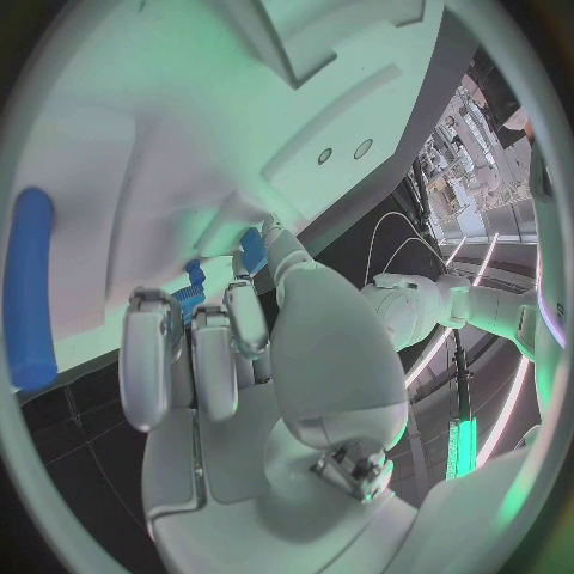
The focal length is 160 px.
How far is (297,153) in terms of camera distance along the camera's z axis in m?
0.084

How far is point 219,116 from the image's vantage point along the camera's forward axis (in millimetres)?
47

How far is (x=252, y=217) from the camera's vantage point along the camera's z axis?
12.0 cm

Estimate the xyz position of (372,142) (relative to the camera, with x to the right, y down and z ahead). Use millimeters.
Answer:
(85, -108, 113)

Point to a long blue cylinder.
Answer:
[29, 305]

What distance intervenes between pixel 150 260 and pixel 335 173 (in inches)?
6.36

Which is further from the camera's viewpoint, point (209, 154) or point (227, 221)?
point (227, 221)

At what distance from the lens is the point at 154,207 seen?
0.198ft

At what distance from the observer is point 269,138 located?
0.236ft

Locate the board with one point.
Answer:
(144, 157)

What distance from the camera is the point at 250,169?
0.084 m

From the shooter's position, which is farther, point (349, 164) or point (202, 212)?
point (349, 164)

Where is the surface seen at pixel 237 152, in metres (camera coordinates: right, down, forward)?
(-0.022, -0.054, 0.069)

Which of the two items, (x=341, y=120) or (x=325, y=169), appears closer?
(x=341, y=120)

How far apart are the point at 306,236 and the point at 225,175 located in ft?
0.777

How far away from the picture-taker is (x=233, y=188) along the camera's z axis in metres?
0.089

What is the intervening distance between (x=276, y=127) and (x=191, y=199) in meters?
0.054

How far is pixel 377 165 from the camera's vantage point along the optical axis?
179 millimetres

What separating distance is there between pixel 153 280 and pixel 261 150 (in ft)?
0.358
